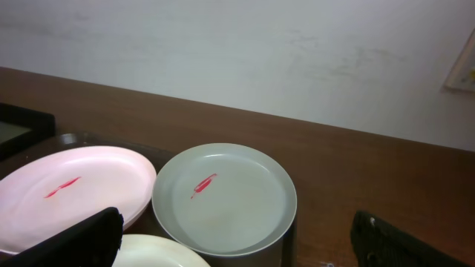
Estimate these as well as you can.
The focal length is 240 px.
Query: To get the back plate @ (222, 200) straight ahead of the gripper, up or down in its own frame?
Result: Down.
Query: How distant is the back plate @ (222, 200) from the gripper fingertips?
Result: Roughly 241 mm.
